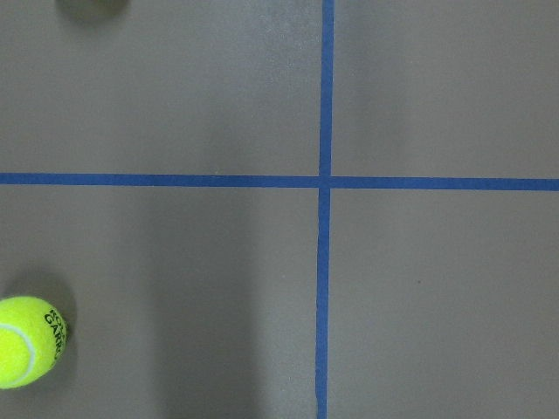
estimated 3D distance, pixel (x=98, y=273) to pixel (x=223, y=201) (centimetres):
12.8
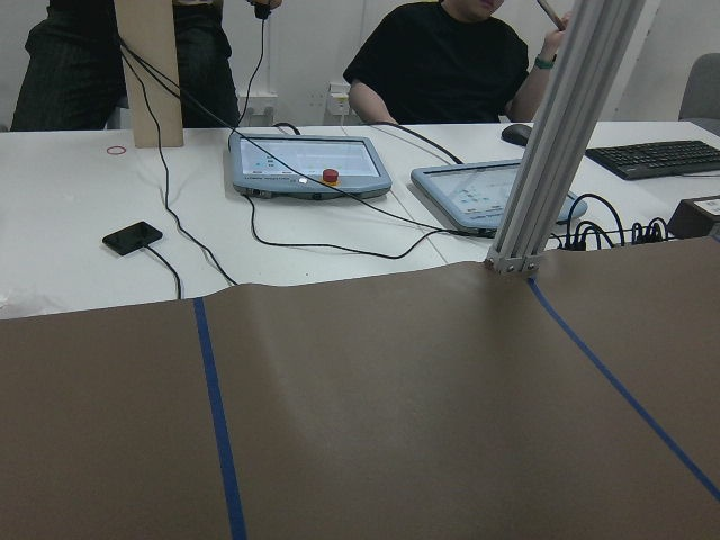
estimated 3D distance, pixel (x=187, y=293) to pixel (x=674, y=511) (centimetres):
60.7
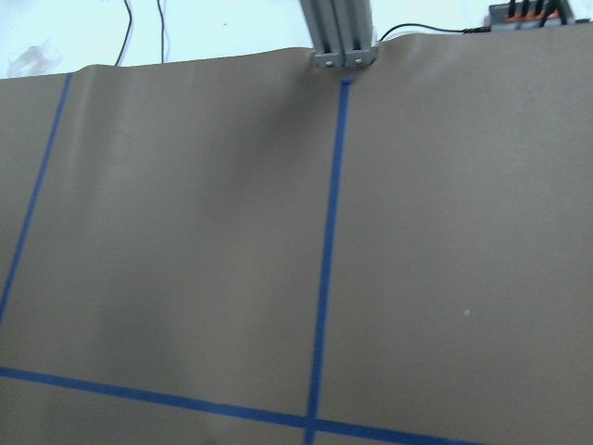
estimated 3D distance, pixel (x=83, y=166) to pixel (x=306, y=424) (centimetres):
41.2
